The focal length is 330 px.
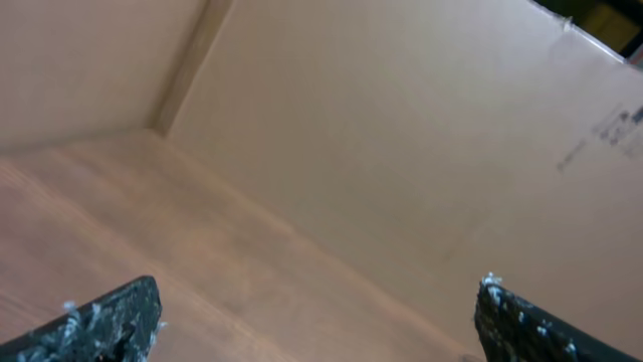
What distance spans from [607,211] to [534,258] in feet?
0.62

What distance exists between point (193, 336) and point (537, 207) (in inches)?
30.95

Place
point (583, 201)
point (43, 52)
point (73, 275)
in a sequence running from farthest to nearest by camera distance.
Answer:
point (583, 201) > point (43, 52) > point (73, 275)

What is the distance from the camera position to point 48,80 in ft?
1.92

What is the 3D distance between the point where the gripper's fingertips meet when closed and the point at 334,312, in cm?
65.8

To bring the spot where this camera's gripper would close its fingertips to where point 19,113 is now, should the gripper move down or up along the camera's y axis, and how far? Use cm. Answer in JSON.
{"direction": "up", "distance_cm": 15.5}

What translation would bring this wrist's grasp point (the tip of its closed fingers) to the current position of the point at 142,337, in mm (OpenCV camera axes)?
(-47, 8, -9)

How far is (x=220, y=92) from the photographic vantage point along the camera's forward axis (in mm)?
854

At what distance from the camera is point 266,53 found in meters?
0.81

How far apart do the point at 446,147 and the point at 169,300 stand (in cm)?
66.1

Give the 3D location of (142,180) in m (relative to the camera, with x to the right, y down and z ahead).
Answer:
(-0.393, -0.002, 0.708)

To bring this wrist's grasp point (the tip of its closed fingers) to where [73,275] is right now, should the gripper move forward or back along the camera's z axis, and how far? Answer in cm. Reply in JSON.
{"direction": "forward", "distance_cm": 36.5}

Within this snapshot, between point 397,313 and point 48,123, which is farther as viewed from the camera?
point 397,313

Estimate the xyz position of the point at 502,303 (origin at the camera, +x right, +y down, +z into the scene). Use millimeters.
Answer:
(46, 31, 82)

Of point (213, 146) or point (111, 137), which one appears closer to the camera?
point (111, 137)

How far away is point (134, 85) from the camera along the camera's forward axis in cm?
78.6

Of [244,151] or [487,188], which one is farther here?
[244,151]

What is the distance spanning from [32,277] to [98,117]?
435mm

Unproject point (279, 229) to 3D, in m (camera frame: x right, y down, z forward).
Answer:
(-0.111, 0.125, 0.853)

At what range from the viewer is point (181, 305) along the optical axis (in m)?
0.52

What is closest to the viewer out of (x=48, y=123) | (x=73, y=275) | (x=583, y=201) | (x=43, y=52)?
(x=73, y=275)

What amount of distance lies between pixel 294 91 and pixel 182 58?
0.32 metres

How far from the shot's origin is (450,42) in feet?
2.37

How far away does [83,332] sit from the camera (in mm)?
66

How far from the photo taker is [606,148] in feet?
2.36

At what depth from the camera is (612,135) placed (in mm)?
710

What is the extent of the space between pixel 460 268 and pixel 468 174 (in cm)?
25.6
